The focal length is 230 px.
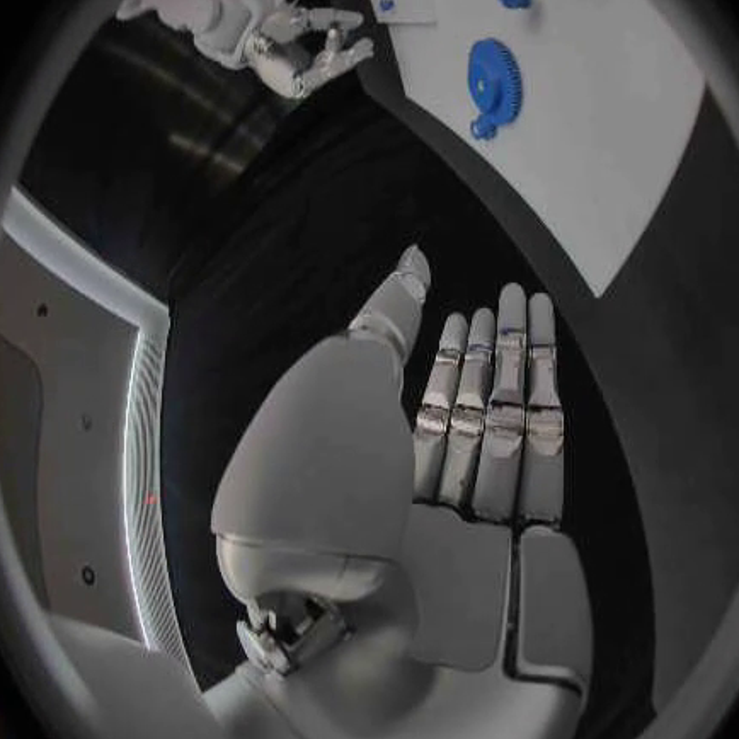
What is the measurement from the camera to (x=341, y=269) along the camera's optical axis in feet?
2.813

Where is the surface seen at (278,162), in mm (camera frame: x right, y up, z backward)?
(-513, 895, -1026)

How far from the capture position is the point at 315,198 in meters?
0.992

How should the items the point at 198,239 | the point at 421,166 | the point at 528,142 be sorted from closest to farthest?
the point at 528,142, the point at 421,166, the point at 198,239

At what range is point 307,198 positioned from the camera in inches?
39.96

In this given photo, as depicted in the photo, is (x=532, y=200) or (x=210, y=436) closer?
(x=532, y=200)

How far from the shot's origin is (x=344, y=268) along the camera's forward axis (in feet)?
2.808

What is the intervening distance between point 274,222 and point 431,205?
31.32 inches

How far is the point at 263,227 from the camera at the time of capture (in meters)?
1.097

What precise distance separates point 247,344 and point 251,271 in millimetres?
322

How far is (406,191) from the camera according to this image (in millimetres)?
826

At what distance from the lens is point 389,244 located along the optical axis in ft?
2.624

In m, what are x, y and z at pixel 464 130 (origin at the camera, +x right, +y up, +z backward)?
(0.100, 0.214, -0.191)

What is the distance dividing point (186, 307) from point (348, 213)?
1.225 meters

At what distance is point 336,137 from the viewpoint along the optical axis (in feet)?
3.354

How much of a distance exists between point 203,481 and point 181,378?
0.551 metres

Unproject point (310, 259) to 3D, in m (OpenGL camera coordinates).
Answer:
(-0.252, 0.371, -0.928)

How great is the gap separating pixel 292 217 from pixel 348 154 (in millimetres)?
382

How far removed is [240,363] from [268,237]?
52.7cm

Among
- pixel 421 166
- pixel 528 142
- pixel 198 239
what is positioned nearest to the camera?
pixel 528 142

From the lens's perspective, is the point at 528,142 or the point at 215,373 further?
the point at 215,373

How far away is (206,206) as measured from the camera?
40.52 inches

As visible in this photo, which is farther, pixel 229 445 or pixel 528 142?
pixel 229 445
